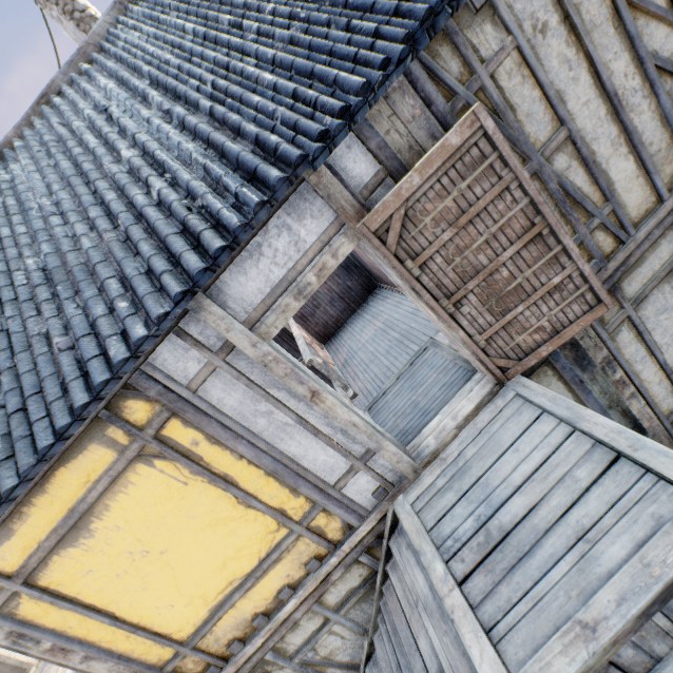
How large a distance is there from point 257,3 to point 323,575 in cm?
547

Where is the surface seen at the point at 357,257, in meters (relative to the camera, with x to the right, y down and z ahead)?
(0.48, -1.79, 7.71)

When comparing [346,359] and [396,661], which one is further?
[346,359]

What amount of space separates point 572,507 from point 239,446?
104 inches

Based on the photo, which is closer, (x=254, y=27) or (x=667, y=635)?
(x=667, y=635)

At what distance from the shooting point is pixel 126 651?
3429mm

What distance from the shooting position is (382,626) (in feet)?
12.0

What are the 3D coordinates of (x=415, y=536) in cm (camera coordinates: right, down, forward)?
(72, 182, 307)

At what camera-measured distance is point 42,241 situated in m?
3.07

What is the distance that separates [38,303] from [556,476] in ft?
14.4

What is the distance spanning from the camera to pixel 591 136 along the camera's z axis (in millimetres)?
3104

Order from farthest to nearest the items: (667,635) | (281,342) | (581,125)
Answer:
(281,342) → (581,125) → (667,635)

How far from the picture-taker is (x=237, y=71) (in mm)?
2651

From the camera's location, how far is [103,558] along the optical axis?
123 inches

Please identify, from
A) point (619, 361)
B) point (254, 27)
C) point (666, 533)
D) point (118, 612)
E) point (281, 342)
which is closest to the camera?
point (666, 533)

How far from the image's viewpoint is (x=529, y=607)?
7.15 feet

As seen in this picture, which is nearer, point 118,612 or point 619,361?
point 118,612

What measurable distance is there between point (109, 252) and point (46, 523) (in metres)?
2.41

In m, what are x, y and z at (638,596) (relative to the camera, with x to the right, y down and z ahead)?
(1.66, 1.43, 1.85)

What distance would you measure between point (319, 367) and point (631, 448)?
391cm

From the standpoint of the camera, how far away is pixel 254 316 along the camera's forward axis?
2831mm

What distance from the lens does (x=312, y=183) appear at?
2.63 m

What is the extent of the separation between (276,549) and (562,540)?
2.58 m
